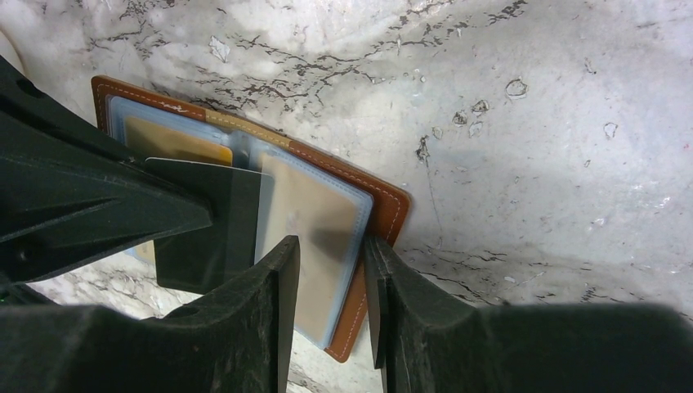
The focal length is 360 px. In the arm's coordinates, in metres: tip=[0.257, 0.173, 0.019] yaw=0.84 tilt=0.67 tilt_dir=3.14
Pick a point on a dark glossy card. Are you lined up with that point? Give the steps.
Dark glossy card: pixel (216, 228)
Spot straight below the gripper: (337, 238)
Gap right in the picture ≈ -0.060 m
Gap up in the picture ≈ -0.004 m
Picture right, in the arm's axes = (cos(yaw), sin(yaw)) = (cos(0.84), sin(0.84)) = (0.667, 0.745)
Picture up, in the arm's axes = (-sin(yaw), cos(yaw)) = (-0.745, 0.667)
Move = gap right × picture right + gap up × picture up = -0.060 × (0.667, 0.745) + (-0.004) × (-0.745, 0.667) = (-0.037, -0.047) m
Target = tip + move = (0.257, 0.173) + (-0.037, -0.047) = (0.220, 0.126) m
Length of the move = √((-0.037)² + (-0.047)²) = 0.060 m
Lined up (within 0.02 m)? 0.060 ≥ 0.02, so no
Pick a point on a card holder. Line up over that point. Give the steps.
Card holder: pixel (392, 205)
Spot straight below the gripper: (337, 238)
Gap right in the picture ≈ 0.022 m
Gap up in the picture ≈ 0.017 m
Picture right, in the arm's axes = (cos(yaw), sin(yaw)) = (cos(0.84), sin(0.84)) = (0.667, 0.745)
Picture up, in the arm's axes = (-sin(yaw), cos(yaw)) = (-0.745, 0.667)
Move = gap right × picture right + gap up × picture up = 0.022 × (0.667, 0.745) + 0.017 × (-0.745, 0.667) = (0.002, 0.028) m
Target = tip + move = (0.257, 0.173) + (0.002, 0.028) = (0.259, 0.201) m
Length of the move = √(0.002² + 0.028²) = 0.028 m
Already lined up (within 0.02 m)? 0.028 ≥ 0.02, so no
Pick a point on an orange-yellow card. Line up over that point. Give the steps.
Orange-yellow card: pixel (176, 141)
Spot straight below the gripper: (337, 238)
Gap right in the picture ≈ -0.076 m
Gap up in the picture ≈ 0.037 m
Picture right, in the arm's axes = (cos(yaw), sin(yaw)) = (cos(0.84), sin(0.84)) = (0.667, 0.745)
Picture up, in the arm's axes = (-sin(yaw), cos(yaw)) = (-0.745, 0.667)
Move = gap right × picture right + gap up × picture up = -0.076 × (0.667, 0.745) + 0.037 × (-0.745, 0.667) = (-0.078, -0.032) m
Target = tip + move = (0.257, 0.173) + (-0.078, -0.032) = (0.179, 0.141) m
Length of the move = √((-0.078)² + (-0.032)²) = 0.084 m
Already lined up (within 0.02 m)? 0.084 ≥ 0.02, so no
